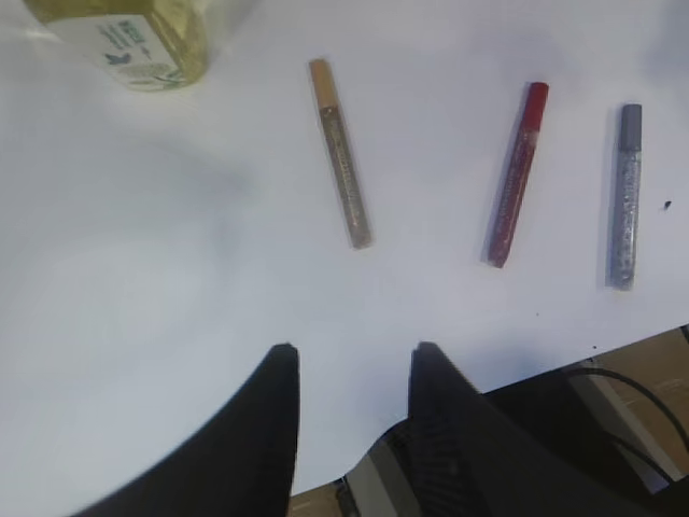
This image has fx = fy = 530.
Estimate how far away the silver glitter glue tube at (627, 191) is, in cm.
36.6
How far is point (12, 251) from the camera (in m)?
0.352
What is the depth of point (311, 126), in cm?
36.2
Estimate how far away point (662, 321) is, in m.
0.382
